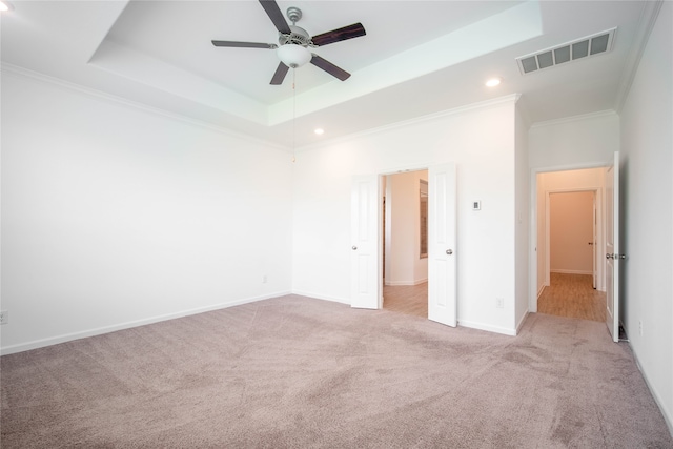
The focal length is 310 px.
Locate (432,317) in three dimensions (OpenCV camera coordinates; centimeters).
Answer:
(128, 123, 407)

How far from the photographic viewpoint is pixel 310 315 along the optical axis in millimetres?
4344

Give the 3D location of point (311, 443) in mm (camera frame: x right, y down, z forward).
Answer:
(-142, 1258, 1762)

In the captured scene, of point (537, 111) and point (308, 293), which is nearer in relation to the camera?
point (537, 111)

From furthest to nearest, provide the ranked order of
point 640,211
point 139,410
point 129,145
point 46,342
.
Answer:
point 129,145
point 46,342
point 640,211
point 139,410

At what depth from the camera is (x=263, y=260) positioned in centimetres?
532

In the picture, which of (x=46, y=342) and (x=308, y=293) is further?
(x=308, y=293)

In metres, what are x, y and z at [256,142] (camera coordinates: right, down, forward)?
(-1.38, -1.41, 5.27)

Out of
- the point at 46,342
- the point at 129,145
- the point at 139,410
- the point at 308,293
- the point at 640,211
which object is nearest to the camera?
the point at 139,410

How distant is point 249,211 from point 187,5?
3040 millimetres

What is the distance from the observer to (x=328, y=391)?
2.32m

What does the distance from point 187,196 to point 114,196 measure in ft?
2.90

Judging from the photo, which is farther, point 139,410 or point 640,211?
point 640,211

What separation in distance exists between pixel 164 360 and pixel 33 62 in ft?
10.3

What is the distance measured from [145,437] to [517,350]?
10.5 ft

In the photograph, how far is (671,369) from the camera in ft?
6.19

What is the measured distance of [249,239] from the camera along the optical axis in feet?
16.8

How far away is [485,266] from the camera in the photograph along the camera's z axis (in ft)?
12.4

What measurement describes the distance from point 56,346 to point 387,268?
17.8 ft

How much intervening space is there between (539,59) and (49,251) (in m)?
5.26

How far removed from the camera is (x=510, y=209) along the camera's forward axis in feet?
11.8

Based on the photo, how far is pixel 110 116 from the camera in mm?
3672

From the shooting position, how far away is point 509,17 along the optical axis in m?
2.65
